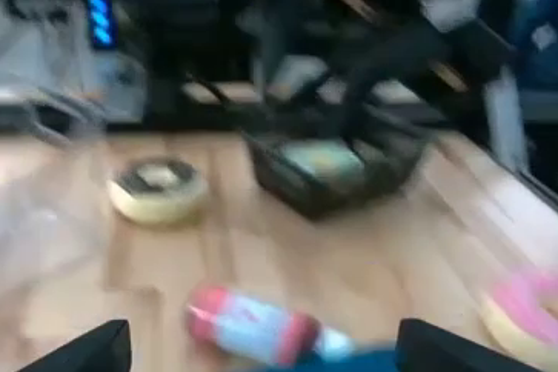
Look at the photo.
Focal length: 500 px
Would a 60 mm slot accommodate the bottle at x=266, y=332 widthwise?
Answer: yes
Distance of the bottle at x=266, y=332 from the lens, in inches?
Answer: 11.1 in
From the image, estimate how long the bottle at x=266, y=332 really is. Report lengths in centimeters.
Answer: 7.7 cm
